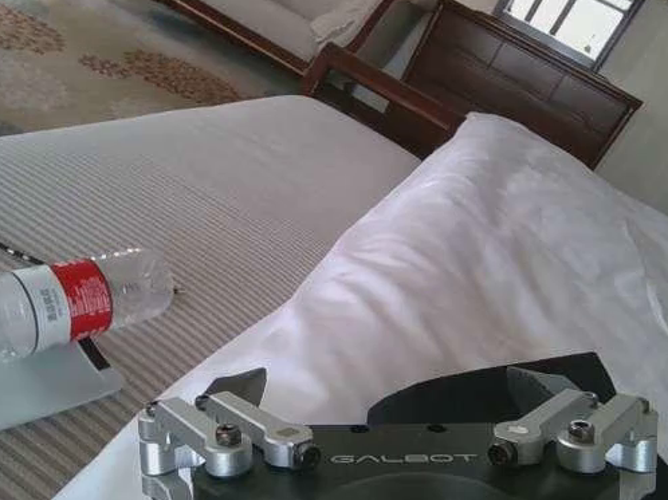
From where this photo was taken, how far away is the point at 224,180? No need to be exact. Reply in plain English.
0.8 metres or so.
Judging by depth only, is the point at 568,66 nearer to the viewer than the point at 378,308? (Y/N)
N
What's the range from the camera to the point at 232,223? No need to be exact. Reply in plain English.
The point at 232,223 sits about 0.7 metres away.
The point at 378,308 and the point at 224,180: distance? No need to be exact. Reply in plain English.
Estimated: 0.5 metres.
Depth reading at the point at 505,74? No need to be exact. Reply in plain English.
It's about 2.7 metres away.
